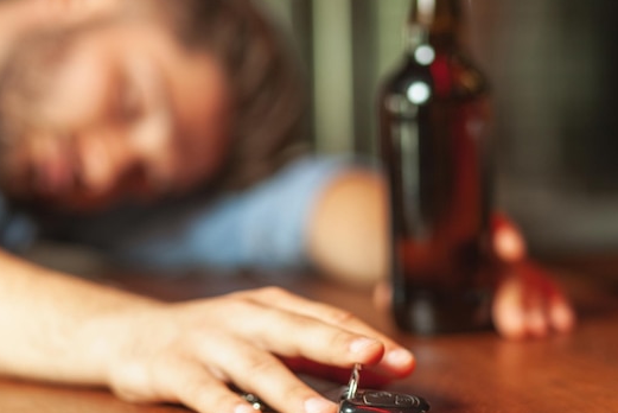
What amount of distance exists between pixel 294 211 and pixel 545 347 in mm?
735

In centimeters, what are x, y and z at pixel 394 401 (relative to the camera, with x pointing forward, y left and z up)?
(57, -5, -12)

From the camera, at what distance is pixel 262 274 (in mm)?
1441

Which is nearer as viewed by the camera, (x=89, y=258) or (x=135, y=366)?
(x=135, y=366)

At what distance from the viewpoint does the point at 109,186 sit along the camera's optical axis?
1.37 meters

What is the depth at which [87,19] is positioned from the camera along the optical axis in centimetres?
143

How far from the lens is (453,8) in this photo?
874mm

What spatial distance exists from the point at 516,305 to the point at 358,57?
7.24 feet

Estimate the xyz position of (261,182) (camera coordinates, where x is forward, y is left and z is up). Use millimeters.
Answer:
(1654, 83, 42)

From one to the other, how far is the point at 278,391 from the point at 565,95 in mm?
3180

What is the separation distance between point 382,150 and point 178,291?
45cm

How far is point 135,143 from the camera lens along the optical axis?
1.36m

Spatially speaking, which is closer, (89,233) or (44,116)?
(44,116)

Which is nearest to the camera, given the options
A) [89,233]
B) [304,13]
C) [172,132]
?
[172,132]

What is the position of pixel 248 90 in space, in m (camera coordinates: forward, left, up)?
(1.57, 0.10, 0.19)

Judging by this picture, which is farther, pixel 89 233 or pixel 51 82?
pixel 89 233

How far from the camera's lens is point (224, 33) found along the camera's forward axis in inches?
58.8

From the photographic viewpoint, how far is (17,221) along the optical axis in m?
1.68

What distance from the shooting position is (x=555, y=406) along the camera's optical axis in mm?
629

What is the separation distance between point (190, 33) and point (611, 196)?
2.63 metres

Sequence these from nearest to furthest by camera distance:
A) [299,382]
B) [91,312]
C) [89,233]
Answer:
[299,382] < [91,312] < [89,233]

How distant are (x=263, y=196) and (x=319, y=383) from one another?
961 mm

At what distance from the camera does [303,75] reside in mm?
2940
